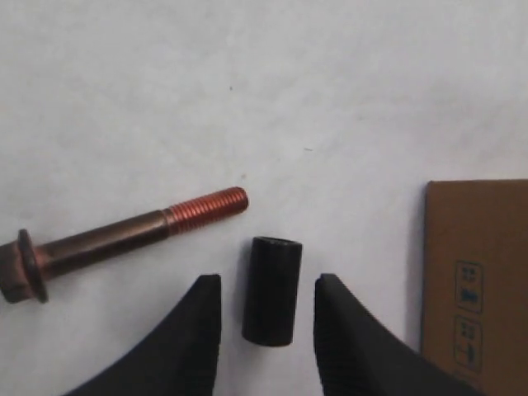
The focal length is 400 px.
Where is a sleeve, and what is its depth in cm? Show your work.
Location: (272, 313)
Edges: (265, 346), (277, 238)
Apparent size = √((277 − 265)² + (346 − 238)²) = 109 px
Actual size ≈ 3.5 cm
Distance = focal length × actual size / apparent size = 400 × 3.5 / 109 = 12.8 cm
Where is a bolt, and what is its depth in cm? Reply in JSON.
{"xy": [124, 239], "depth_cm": 12.0}
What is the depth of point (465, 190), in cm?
16.3
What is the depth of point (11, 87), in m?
0.12
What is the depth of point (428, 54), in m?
0.19
